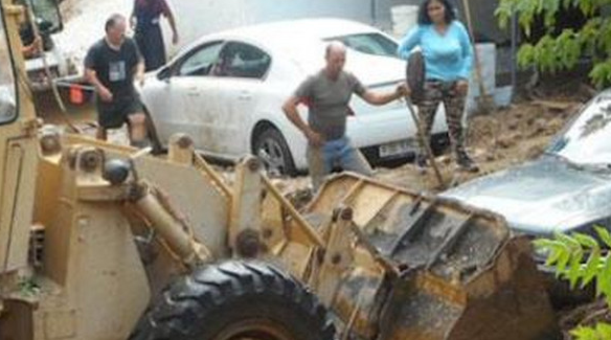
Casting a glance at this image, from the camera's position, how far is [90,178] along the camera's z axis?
7363 millimetres

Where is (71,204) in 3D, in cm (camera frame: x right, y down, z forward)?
(-111, 16, 729)

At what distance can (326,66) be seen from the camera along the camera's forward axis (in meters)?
12.5

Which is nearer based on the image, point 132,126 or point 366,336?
point 366,336

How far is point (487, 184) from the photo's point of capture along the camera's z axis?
11.1 m

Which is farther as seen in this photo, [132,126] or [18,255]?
[132,126]

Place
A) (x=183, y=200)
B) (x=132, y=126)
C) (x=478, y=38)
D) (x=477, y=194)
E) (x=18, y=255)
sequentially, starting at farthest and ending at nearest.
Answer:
1. (x=478, y=38)
2. (x=132, y=126)
3. (x=477, y=194)
4. (x=183, y=200)
5. (x=18, y=255)

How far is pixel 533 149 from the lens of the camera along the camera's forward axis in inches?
614

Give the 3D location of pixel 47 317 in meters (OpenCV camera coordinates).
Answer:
(-1.21, 0.69, 7.21)

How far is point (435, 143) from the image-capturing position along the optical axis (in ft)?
51.7

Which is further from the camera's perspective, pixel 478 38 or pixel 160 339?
pixel 478 38

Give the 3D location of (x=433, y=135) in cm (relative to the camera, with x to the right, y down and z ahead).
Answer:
(130, -35, 1556)

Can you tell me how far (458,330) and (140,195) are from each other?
214 centimetres

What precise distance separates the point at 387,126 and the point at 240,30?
2.28 meters

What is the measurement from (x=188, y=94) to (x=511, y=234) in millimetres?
8228

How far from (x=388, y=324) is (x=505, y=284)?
0.71 m

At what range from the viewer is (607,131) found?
37.1 ft

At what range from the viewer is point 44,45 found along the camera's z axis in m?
15.9

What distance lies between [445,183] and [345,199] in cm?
496

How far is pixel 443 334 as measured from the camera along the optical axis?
850 cm

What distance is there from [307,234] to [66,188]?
1.70 meters

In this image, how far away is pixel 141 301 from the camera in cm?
752

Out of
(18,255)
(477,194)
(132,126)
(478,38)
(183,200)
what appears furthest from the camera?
(478,38)
